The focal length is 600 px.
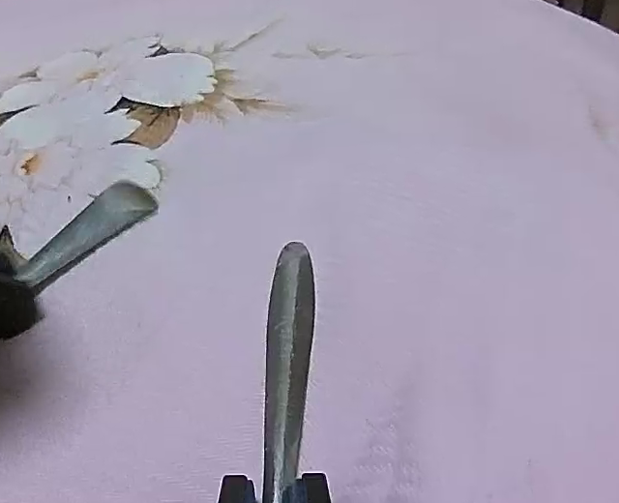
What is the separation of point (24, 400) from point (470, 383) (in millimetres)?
113

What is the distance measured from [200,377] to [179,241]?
0.053 m

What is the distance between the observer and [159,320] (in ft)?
0.510

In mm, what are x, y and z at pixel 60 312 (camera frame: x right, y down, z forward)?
(-69, 16, 155)

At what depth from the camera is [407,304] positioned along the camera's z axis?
164 millimetres

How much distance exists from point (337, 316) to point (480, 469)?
0.184 feet

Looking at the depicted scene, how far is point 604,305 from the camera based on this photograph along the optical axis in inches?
6.63

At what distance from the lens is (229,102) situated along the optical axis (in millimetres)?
246

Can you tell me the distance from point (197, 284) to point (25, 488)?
7.4cm

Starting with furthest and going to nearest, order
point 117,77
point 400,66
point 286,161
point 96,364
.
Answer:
point 400,66
point 117,77
point 286,161
point 96,364

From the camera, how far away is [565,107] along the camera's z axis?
266 mm

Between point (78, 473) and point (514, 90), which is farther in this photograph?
point (514, 90)

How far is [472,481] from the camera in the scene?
0.409 feet

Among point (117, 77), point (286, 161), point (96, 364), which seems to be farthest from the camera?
point (117, 77)

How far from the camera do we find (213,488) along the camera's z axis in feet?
0.395

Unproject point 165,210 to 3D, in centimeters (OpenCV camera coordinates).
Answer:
(-4.6, -1.4, 19.1)

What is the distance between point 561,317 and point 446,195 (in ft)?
0.200

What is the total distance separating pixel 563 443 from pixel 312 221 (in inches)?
3.95

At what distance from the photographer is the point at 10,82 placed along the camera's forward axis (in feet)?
0.855

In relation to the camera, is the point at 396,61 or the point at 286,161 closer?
the point at 286,161

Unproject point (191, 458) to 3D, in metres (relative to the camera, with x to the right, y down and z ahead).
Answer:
(-0.026, 0.046, 0.125)

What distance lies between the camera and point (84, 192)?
0.643 ft

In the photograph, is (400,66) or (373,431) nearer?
(373,431)
